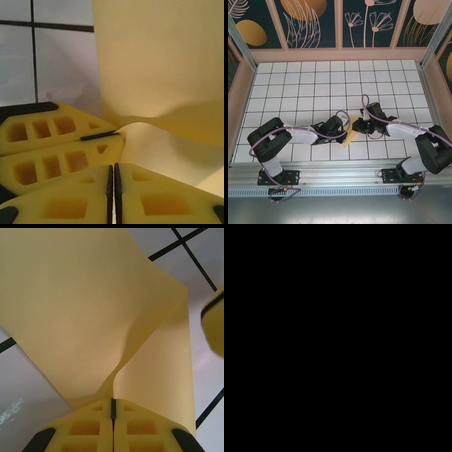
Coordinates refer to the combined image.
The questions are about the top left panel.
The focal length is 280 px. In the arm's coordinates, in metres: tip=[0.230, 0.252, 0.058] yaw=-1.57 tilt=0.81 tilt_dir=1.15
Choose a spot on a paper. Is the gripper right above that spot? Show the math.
Paper: at (199, 25)
Where the gripper would land: (184, 138)
Gap right in the picture ≈ 0.006 m
Gap up in the picture ≈ 0.051 m
Picture right, in the arm's axes = (cos(yaw), sin(yaw)) = (cos(-1.57), sin(-1.57)) = (0.001, -1.000)
Picture up, in the arm's axes = (-sin(yaw), cos(yaw)) = (1.000, 0.001)
Move = gap right · picture right + gap up · picture up = 0.006 · (0.001, -1.000) + 0.051 · (1.000, 0.001) = (0.051, -0.006) m
New position = tip + move = (0.230, 0.252) + (0.051, -0.006) = (0.281, 0.246) m
Distance to move = √(0.051² + (-0.006)²) = 0.051 m
Lined up (within 0.02 m)? 0.051 ≥ 0.02, so no
